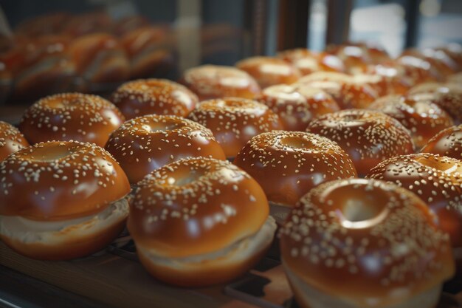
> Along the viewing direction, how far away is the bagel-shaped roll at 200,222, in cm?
59.3
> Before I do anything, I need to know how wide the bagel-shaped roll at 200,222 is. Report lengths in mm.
103
